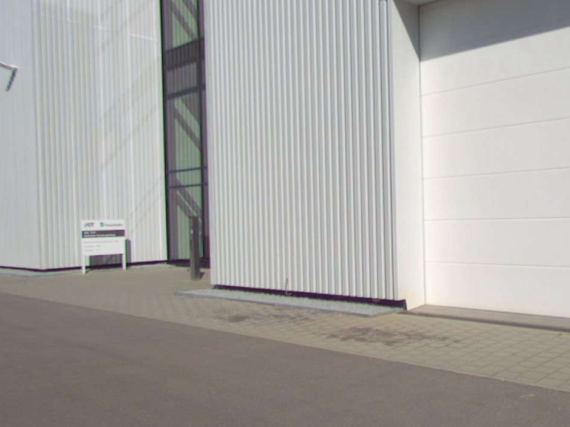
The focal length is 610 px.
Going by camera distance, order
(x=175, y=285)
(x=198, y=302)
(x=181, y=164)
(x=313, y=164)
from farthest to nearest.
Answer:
1. (x=181, y=164)
2. (x=175, y=285)
3. (x=198, y=302)
4. (x=313, y=164)

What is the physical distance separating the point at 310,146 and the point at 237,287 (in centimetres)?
309

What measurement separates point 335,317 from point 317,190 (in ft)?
7.09

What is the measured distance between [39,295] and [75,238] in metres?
5.51

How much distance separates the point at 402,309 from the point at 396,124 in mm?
2579

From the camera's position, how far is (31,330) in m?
9.23

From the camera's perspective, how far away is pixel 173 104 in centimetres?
2130

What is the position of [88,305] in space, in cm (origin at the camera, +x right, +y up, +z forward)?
(-340, -160, 1136)

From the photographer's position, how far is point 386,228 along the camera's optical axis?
28.1 ft

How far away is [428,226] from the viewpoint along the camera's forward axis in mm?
8794

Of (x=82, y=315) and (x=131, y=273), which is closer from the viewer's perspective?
(x=82, y=315)

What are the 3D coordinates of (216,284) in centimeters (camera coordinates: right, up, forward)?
(-154, -159, 1446)

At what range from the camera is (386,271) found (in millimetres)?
8562

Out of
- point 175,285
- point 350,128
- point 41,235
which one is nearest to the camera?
point 350,128

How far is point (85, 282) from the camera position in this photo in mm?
16447

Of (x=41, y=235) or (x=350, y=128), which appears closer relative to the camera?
(x=350, y=128)

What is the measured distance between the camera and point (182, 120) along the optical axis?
21491mm

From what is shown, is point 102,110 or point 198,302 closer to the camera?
point 198,302

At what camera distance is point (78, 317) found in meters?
10.2

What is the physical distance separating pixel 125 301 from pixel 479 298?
21.9 feet

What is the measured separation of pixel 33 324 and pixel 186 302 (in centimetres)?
234

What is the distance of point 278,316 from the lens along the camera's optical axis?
28.8 feet

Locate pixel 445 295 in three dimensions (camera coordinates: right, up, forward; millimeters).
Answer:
(2348, -1151, 8561)
